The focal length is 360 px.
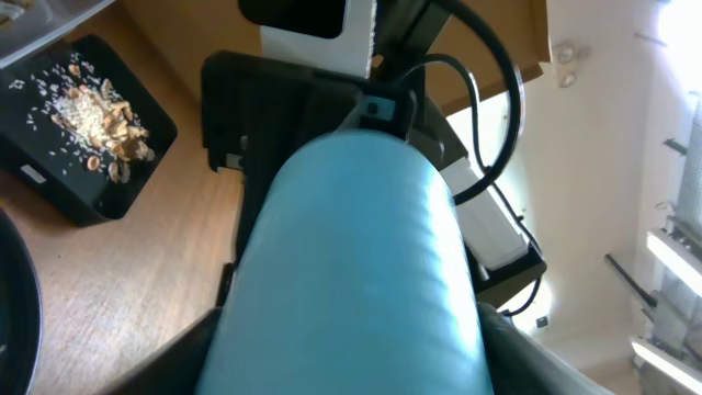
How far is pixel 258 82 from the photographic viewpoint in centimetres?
13.9

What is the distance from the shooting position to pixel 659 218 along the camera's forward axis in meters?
3.531

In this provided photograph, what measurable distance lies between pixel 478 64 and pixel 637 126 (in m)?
3.247

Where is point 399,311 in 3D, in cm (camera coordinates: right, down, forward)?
(0.9, 2.0, 6.4)

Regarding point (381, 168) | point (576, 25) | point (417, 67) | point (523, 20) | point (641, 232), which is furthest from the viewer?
point (641, 232)

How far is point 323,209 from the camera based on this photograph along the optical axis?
8.3 cm

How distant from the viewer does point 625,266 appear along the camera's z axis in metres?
3.840

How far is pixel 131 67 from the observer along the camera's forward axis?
634mm

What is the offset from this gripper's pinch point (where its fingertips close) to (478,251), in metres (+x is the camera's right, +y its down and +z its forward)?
(0.135, 0.022, 0.280)

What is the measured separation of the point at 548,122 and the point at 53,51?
347.4cm

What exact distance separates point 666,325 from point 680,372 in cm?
44.0

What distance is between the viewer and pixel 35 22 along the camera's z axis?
1.438ft

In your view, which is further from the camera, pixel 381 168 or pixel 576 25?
pixel 576 25

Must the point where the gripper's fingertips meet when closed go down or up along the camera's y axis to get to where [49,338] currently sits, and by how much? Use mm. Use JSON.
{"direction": "down", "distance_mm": 105}

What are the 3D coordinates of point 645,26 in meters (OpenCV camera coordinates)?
(2.320, -1.357, 2.786)

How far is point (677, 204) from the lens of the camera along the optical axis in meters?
3.310

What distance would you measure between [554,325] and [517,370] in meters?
5.031

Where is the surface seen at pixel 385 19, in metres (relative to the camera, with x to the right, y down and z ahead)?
(0.020, -0.105, 0.208)

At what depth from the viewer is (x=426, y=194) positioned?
9.4 centimetres

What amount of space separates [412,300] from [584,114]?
3.742 metres

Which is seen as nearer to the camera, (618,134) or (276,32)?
(276,32)

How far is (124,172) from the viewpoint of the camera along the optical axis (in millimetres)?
519

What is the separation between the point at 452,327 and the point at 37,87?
0.584 m

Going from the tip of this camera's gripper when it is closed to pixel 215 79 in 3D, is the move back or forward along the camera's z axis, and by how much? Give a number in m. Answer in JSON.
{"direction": "forward", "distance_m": 0.059}

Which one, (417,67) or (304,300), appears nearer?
(304,300)

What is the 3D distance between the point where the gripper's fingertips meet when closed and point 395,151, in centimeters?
5.0

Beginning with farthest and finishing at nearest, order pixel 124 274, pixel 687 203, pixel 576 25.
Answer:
pixel 687 203
pixel 576 25
pixel 124 274
